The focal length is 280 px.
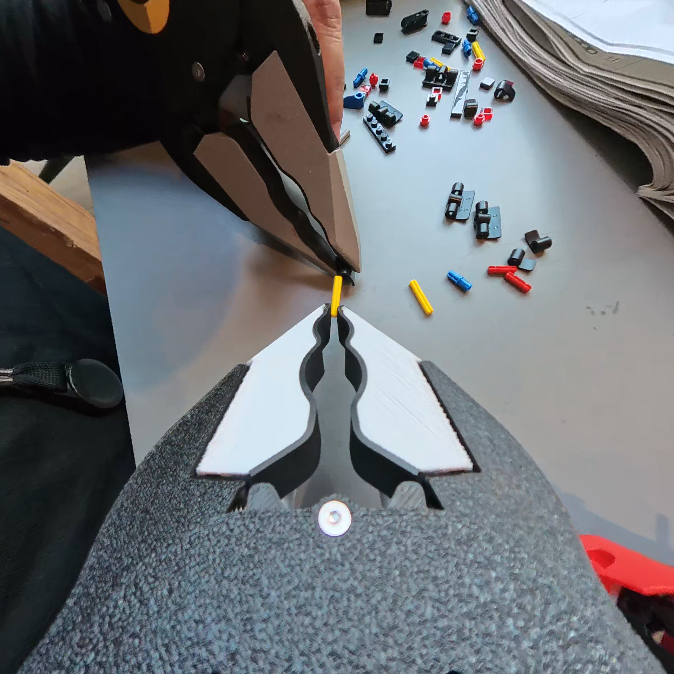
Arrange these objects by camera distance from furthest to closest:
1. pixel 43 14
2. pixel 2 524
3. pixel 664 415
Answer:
pixel 43 14 → pixel 664 415 → pixel 2 524

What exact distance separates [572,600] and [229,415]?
0.252 ft

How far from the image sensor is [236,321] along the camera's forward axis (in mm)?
182

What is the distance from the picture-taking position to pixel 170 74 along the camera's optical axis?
0.404 ft

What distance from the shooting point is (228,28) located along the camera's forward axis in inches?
4.27

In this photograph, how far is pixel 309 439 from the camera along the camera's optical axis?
2.77 inches

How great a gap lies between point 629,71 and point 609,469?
22.3 centimetres

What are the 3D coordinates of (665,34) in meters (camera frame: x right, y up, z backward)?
(0.178, 0.164, -0.153)

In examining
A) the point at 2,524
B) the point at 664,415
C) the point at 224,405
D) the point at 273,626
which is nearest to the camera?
the point at 273,626

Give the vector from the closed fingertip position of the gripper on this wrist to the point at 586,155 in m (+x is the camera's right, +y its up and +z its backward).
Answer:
(0.169, 0.108, -0.038)

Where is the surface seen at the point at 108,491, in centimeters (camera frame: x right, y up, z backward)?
(-11.5, -7.8, -14.2)

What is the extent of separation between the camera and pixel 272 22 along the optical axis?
10.6 centimetres

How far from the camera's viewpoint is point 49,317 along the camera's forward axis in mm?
161

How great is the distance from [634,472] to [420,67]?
31.2 centimetres

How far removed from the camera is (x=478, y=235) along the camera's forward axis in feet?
0.580

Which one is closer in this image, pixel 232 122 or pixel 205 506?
pixel 205 506

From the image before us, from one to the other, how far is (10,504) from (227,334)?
0.114 meters

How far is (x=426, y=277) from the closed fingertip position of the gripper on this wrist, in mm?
65

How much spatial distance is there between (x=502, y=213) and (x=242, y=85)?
0.165 meters

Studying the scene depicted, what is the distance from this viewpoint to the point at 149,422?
16.7 cm

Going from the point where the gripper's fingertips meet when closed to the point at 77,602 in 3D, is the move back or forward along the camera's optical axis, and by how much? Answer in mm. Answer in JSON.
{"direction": "back", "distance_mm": 108}

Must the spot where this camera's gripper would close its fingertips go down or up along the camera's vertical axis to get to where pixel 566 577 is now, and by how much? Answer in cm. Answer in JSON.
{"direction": "down", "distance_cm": 5.5}

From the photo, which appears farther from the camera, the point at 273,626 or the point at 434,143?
the point at 434,143

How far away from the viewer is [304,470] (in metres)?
0.072

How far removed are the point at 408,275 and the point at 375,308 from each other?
0.102 feet

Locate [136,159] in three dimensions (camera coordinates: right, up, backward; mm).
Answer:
(-169, 149, -238)

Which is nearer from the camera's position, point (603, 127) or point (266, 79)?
point (266, 79)
